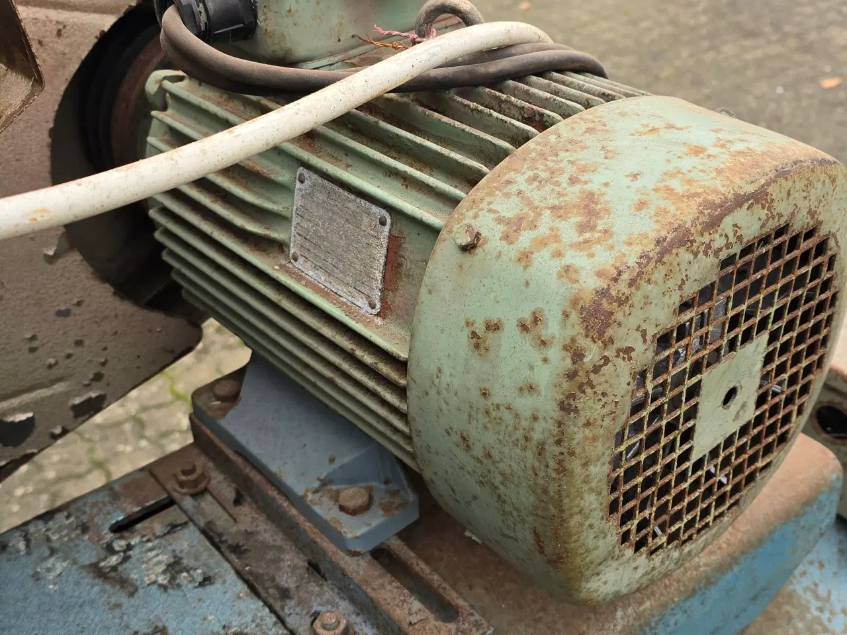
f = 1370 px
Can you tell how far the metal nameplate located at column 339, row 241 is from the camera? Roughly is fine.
About 0.76 m
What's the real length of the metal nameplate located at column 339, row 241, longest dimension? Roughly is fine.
About 0.09 m
